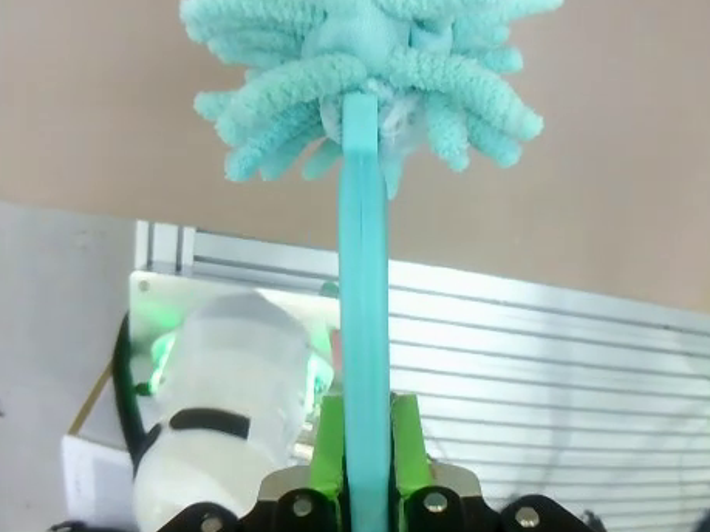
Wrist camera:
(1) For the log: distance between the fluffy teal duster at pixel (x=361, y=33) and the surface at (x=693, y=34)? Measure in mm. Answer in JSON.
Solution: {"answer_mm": 396}
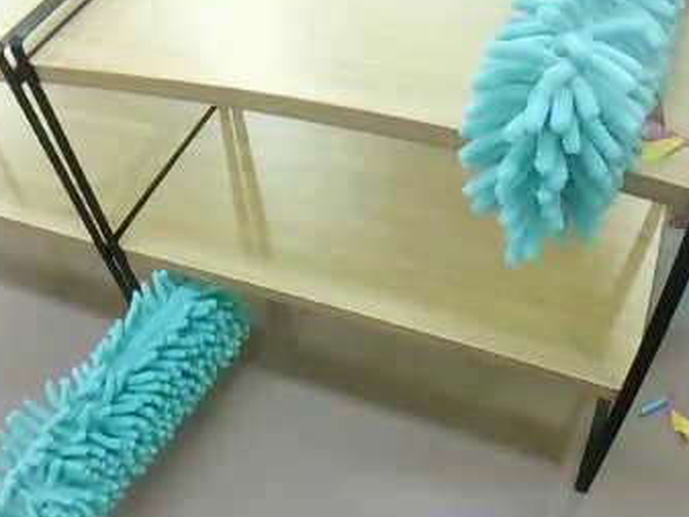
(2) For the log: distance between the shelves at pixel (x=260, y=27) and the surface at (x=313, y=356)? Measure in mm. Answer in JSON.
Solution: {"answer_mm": 334}
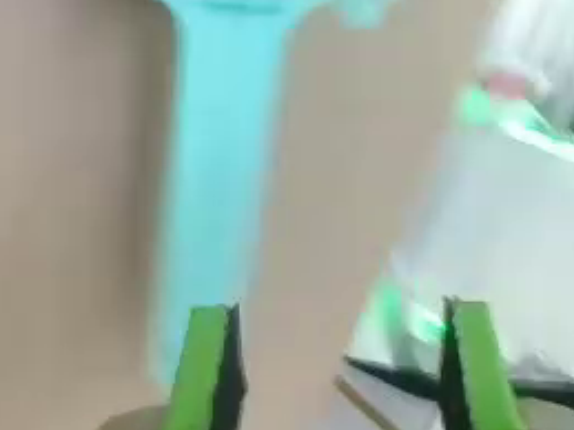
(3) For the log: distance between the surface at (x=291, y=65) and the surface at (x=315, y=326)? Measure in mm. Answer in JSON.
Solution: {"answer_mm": 119}
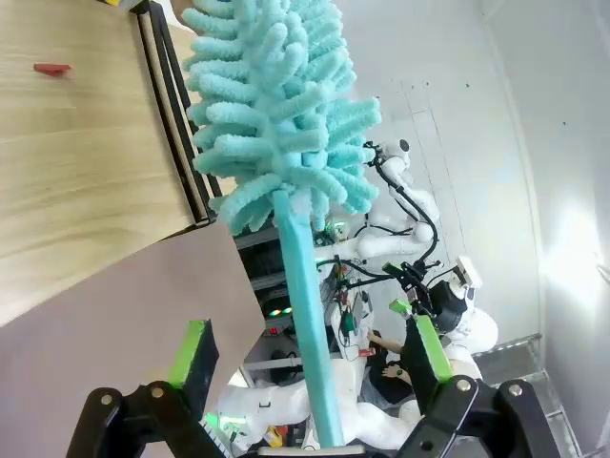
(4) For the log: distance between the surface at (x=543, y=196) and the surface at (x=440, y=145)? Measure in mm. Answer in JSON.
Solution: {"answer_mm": 895}
